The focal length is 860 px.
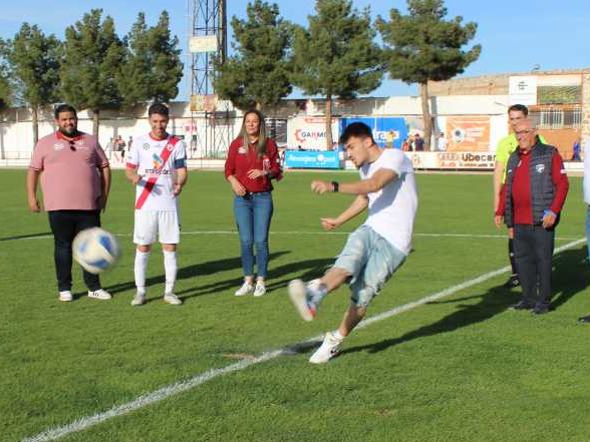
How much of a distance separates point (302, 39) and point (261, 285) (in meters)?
52.5

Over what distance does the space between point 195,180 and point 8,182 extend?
309 inches

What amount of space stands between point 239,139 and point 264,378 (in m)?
3.85

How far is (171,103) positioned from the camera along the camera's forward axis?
69.0 m

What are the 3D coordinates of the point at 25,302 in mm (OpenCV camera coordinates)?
(-2838, 854, 8795)

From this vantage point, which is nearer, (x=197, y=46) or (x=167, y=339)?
(x=167, y=339)

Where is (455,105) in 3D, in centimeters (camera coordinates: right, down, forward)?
(1102, -802, 6223)

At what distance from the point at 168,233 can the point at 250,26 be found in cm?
5518

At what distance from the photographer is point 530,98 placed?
2467 inches

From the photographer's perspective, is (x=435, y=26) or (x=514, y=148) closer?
(x=514, y=148)

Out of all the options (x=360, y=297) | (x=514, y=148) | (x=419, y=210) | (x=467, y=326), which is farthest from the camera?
(x=419, y=210)

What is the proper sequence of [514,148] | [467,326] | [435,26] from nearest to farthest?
[467,326] < [514,148] < [435,26]

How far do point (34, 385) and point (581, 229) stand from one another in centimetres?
1323

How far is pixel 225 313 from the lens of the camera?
8418 millimetres

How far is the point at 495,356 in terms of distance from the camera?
6949mm

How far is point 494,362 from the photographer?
676 centimetres

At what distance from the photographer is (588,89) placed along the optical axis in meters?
62.0

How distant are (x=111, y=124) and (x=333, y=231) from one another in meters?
57.9

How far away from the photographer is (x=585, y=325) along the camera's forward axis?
8228 millimetres

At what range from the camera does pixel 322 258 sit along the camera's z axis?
41.5ft

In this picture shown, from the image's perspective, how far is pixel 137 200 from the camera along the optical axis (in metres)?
8.80

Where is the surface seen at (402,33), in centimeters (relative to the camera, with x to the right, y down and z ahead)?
(686, -1213, 5751)

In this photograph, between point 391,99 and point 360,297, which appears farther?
point 391,99
